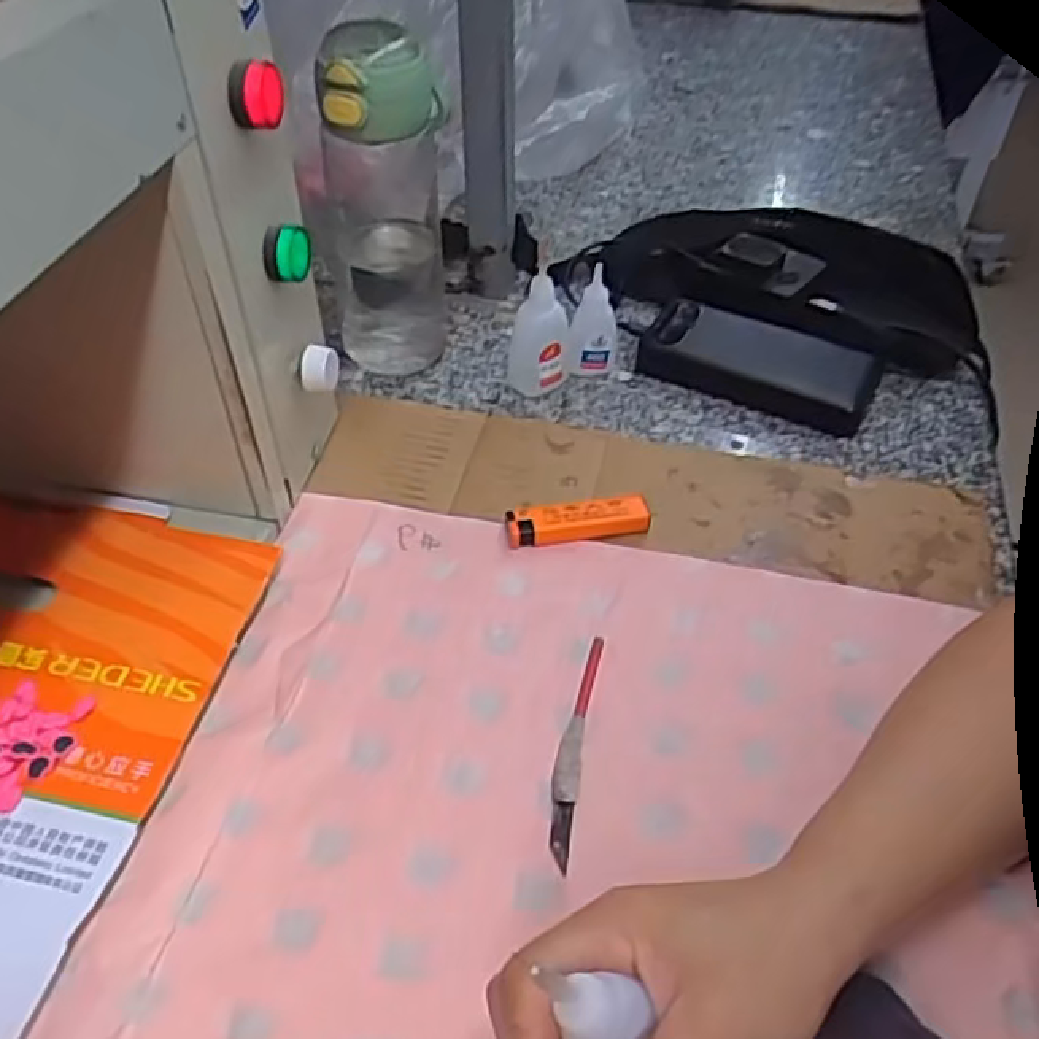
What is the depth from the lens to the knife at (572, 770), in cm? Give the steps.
Edges: (593, 638), (557, 867)
Actual size parallel to the image plane ≈ 10.8 cm
Size in pixels = √((593 − 557)² + (867 − 638)²) = 232 px
Focal length ≈ 930 px
Distance from the camera = focal length × actual size ÷ size in pixels = 930 × 10.8 ÷ 232 = 43.3 cm
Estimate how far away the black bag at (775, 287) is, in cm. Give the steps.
Edges: (551, 267), (999, 428)
Actual size parallel to the image plane ≈ 35.1 cm
Size in pixels = √((999 − 551)² + (428 − 267)²) = 476 px
Distance from the camera = focal length × actual size ÷ size in pixels = 930 × 35.1 ÷ 476 = 68.6 cm
